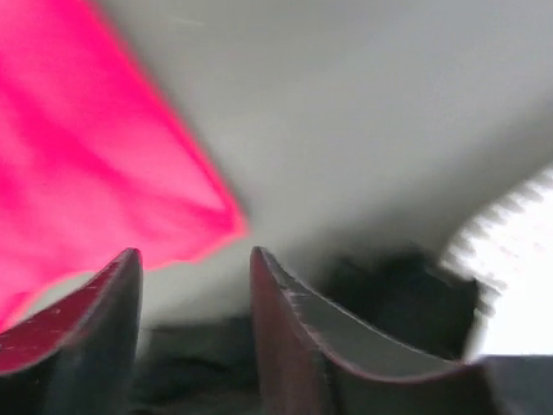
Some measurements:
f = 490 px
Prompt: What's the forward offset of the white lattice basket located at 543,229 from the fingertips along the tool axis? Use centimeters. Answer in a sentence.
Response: The gripper's remaining advance to be level with the white lattice basket located at 543,229 is 6.5 centimeters.

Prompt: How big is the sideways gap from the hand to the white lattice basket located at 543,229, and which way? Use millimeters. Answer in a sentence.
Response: The lateral shift required before the jaws line up with the white lattice basket located at 543,229 is 177 millimeters to the right.

